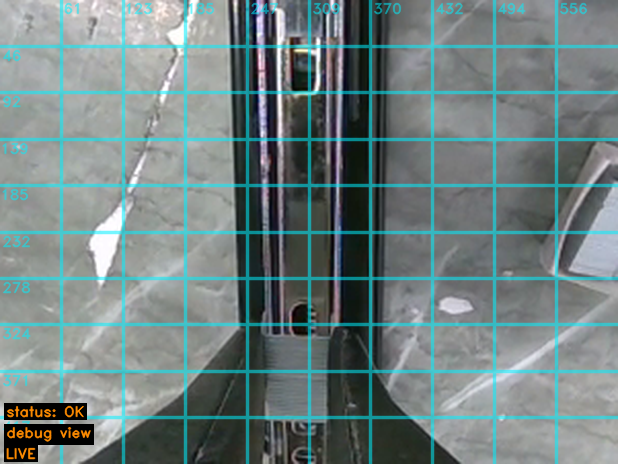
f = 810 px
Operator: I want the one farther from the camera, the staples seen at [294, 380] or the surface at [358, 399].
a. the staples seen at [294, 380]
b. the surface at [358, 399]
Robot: a.
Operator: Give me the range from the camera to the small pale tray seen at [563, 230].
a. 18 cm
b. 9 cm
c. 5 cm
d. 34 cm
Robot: a.
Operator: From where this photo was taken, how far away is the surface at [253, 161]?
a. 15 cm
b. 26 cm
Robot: a.
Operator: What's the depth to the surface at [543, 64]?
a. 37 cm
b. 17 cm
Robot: b.
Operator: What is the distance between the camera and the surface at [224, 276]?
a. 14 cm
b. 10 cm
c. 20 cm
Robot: c.
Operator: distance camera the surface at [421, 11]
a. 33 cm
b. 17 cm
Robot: b.
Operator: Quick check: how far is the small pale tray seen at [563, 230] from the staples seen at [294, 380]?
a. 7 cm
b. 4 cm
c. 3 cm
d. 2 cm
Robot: a.
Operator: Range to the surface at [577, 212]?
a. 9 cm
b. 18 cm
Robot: b.
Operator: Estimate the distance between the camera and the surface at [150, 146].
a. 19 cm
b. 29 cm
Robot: a.
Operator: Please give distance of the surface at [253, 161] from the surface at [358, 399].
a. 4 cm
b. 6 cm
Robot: b.
